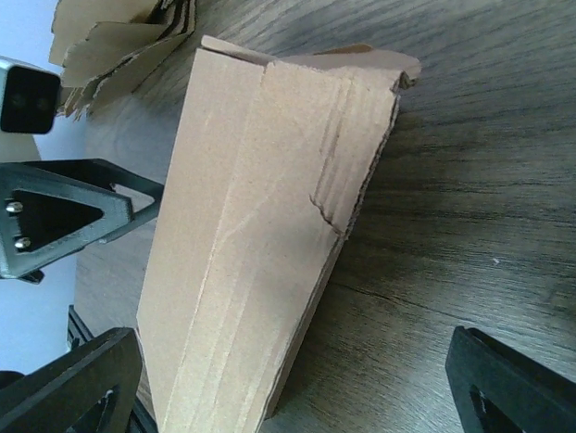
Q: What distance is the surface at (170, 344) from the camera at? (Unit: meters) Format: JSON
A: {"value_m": 0.187}
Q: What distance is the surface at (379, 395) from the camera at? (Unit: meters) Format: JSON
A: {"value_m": 0.150}
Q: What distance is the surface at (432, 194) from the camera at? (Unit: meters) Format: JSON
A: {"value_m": 0.136}
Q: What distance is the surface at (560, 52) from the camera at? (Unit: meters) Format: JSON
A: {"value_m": 0.107}
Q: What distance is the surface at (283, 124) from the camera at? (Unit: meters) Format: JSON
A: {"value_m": 0.115}
